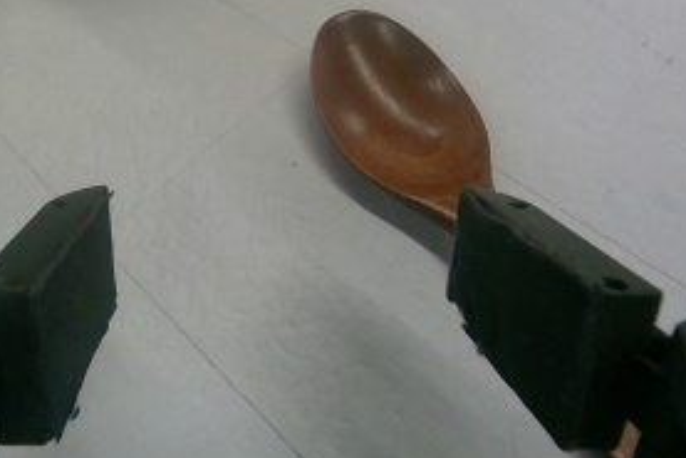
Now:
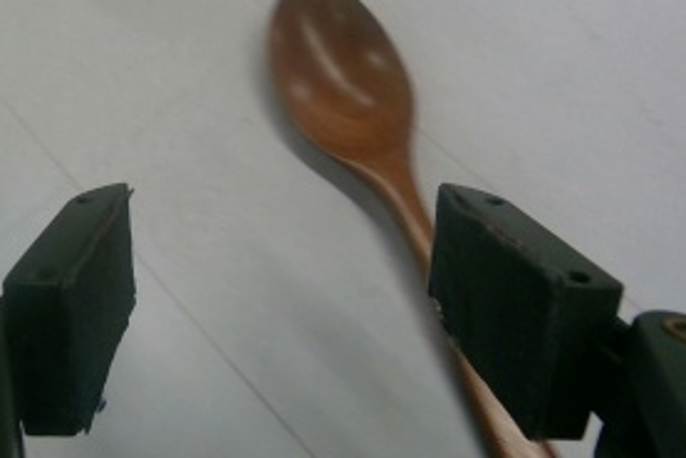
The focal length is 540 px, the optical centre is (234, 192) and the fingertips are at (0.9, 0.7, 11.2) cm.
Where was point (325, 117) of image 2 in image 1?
[385, 152]
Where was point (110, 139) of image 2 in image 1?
[134, 188]
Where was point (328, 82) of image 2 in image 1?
[385, 115]
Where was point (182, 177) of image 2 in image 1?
[220, 226]
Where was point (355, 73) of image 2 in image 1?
[414, 104]
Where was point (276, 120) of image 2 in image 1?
[326, 162]
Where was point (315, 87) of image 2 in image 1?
[371, 120]
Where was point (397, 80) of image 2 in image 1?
[462, 110]
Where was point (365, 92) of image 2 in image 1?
[427, 125]
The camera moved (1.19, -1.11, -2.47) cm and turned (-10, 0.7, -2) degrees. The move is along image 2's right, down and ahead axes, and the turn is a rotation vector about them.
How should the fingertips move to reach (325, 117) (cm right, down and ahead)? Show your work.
Match in image 1: (385, 152)
Lens distortion: small
With the camera's turn undone = (385, 152) rotated by (10, -0.7, 2) degrees = (385, 61)
Disparity in x = 385 - 325 = 60 px
Pixels from centre = 385 - 234 = 151 px
Depth = (focal length * move right - pixels from centre * move ahead) / disparity = (540 * 1.19 - 151 * (-2.47)) / 60 = (642.6 - (-372.97)) / 60 = 1015.57 / 60 = 16.9 cm
Right of the camera = (x - centre x) * depth / focal length = (325 - 234) * 16.9 / 540 = 2.8 cm
Down from the camera = (y - centre y) * depth / focal length = (117 - 192) * 16.9 / 540 = -2.3 cm
From the fingertips = (right, down, depth) - fingertips = (2.8, -2.3, 16.9) - (0.9, 0.7, 11.2) = (1.9, -3.0, 5.7) cm
Between the fingers? no
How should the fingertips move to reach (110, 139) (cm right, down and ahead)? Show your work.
Match in image 1: (134, 188)
Lens distortion: small
With the camera's turn undone = (134, 188) rotated by (10, -0.7, 2) degrees = (127, 89)
Disparity in y = 89 - 139 = -50 px
Pixels from centre = 89 - 192 = -103 px
Depth = (focal length * move down - pixels from centre * move ahead) / disparity = (540 * (-1.11) - (-103) * (-2.47)) / (-50) = (-599.4 - 254.41) / (-50) = -853.81 / (-50) = 17.1 cm
Right of the camera = (x - centre x) * depth / focal length = (110 - 234) * 17.1 / 540 = -3.9 cm
Down from the camera = (y - centre y) * depth / focal length = (139 - 192) * 17.1 / 540 = -1.7 cm
From the fingertips = (right, down, depth) - fingertips = (-3.9, -1.7, 17.1) - (0.9, 0.7, 11.2) = (-4.8, -2.4, 5.9) cm
Between the fingers? no
